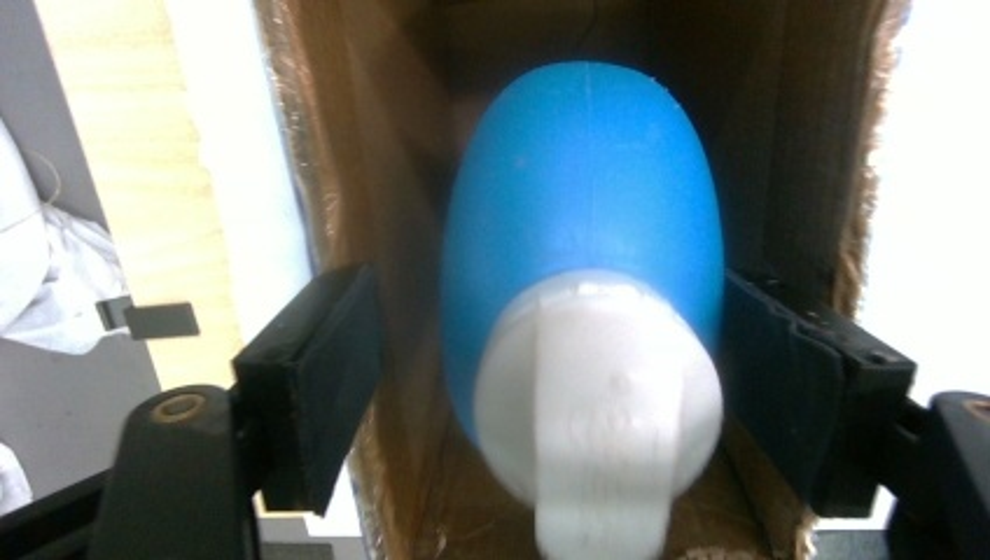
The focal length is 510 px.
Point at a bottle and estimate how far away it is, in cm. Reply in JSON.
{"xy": [582, 274], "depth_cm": 6.0}
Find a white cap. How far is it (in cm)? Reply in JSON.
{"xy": [598, 393], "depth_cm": 5.2}
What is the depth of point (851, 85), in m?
0.083
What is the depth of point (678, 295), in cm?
7.3
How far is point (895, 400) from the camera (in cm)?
6.5
